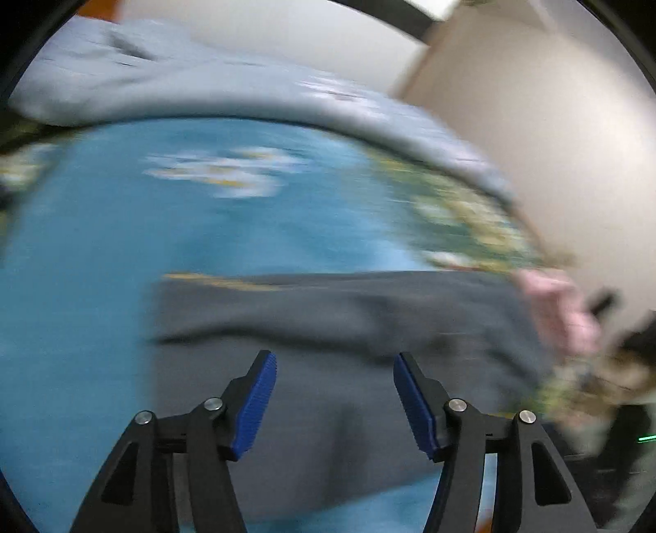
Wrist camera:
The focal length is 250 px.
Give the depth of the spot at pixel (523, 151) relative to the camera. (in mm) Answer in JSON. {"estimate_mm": 1518}
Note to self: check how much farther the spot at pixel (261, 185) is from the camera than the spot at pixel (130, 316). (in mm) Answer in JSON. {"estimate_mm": 144}
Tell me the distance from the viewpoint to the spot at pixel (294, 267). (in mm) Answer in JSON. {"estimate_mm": 236}
